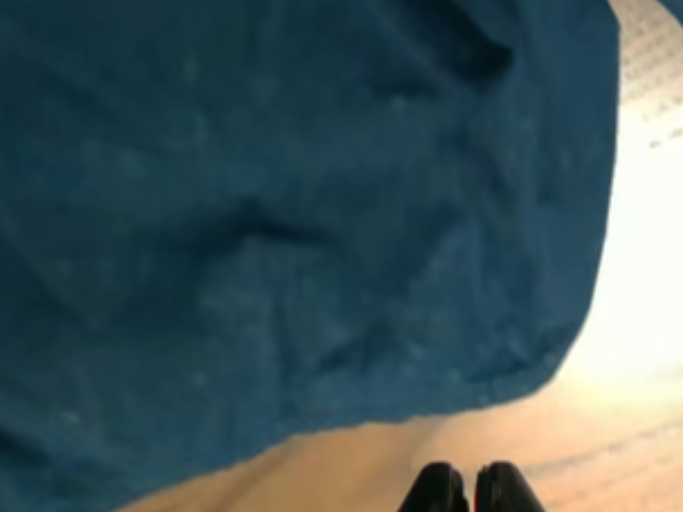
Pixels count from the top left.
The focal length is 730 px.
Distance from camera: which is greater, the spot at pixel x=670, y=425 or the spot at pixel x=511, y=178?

the spot at pixel x=670, y=425

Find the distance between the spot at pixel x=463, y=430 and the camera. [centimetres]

26.0 cm

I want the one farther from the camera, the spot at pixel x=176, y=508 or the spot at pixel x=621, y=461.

the spot at pixel x=176, y=508

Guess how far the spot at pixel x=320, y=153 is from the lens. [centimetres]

21.4 cm

